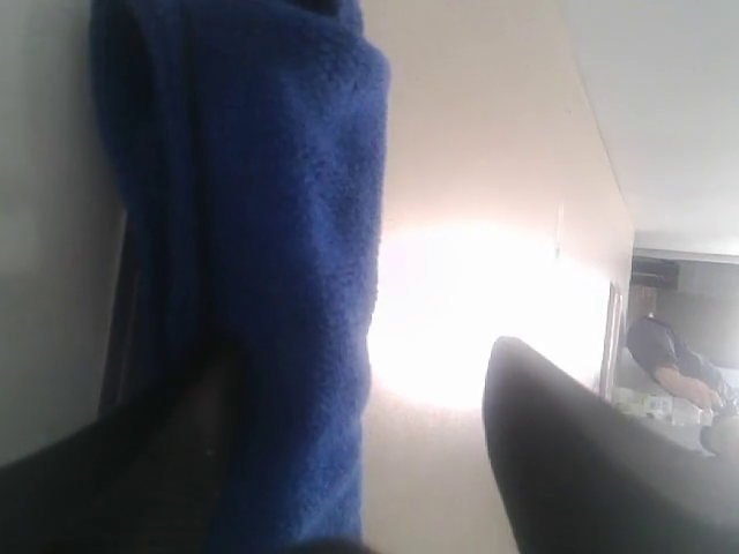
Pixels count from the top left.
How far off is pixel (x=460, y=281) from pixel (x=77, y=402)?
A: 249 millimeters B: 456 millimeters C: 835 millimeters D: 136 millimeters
A
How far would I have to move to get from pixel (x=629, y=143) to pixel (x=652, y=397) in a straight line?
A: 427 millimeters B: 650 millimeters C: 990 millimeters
B
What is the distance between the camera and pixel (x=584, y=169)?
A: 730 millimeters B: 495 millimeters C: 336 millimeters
A
